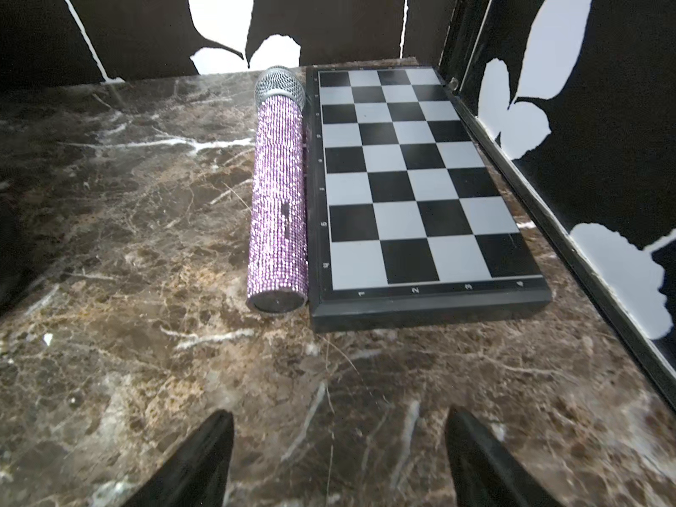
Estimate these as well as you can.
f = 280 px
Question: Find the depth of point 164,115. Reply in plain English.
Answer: 31.5cm.

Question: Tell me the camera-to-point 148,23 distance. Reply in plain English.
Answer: It's about 32.6cm away.

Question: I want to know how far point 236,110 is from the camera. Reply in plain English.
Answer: Around 32.3cm.

